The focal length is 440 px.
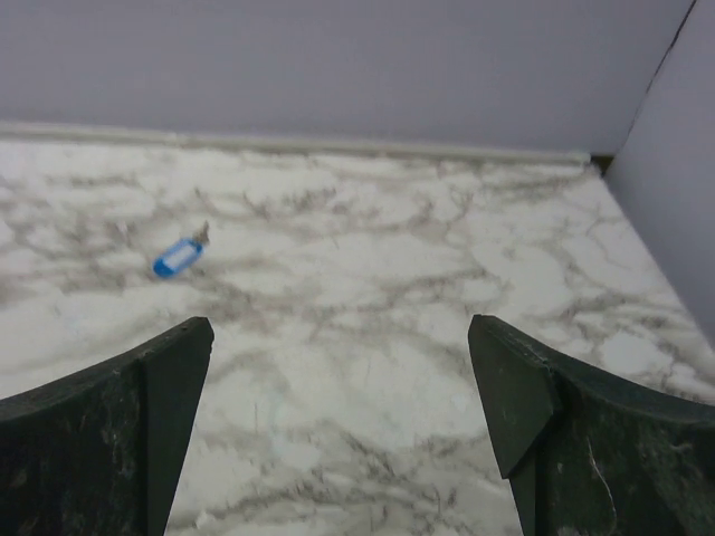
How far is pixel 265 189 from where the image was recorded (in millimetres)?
469

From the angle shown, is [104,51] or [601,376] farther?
[104,51]

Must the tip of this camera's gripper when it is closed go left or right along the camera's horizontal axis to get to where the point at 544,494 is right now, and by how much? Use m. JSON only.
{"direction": "right", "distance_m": 0.046}

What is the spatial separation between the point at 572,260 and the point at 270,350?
0.957ft

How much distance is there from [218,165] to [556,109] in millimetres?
408

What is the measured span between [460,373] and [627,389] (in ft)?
0.813

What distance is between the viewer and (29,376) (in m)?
0.302

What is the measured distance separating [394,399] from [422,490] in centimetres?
6.2

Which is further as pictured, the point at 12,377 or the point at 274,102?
the point at 274,102

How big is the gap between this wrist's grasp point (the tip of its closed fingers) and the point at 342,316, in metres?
0.207

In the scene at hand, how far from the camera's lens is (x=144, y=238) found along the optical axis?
405 mm

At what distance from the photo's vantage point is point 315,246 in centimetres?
41.1

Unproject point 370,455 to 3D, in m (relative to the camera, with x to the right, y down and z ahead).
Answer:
(0.007, 0.118, 0.279)

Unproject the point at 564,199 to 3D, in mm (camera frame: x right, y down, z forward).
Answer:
(228, -79, 486)

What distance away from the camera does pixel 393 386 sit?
0.314 m

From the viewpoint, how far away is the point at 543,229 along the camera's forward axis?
0.448 meters

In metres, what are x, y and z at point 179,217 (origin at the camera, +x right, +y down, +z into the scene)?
(-0.176, -0.052, 0.428)

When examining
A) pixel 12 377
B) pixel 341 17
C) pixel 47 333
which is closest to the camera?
pixel 12 377

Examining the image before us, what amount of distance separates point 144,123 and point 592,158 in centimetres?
57.7

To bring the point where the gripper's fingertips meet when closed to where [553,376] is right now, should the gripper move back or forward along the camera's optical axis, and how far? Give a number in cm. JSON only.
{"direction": "back", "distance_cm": 5.9}

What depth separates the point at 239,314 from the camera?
1.149 ft

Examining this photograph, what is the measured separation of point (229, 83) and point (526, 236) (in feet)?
1.222

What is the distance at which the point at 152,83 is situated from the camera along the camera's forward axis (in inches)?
19.88

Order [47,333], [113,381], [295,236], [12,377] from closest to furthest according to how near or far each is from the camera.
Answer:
[113,381] < [12,377] < [47,333] < [295,236]

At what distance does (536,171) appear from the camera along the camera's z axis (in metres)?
0.524

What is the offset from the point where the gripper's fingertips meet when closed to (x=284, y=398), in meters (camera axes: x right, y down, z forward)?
(-0.045, 0.070, 0.154)
